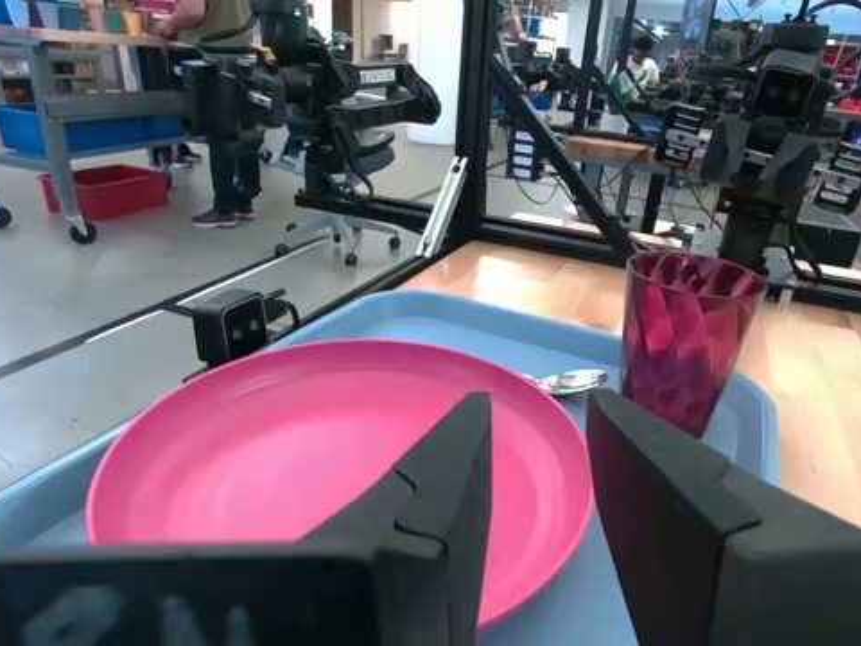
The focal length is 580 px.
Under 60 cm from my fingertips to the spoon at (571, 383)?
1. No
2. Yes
2. Yes
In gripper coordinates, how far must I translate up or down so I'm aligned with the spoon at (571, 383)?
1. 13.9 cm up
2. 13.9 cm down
2. 13.9 cm down
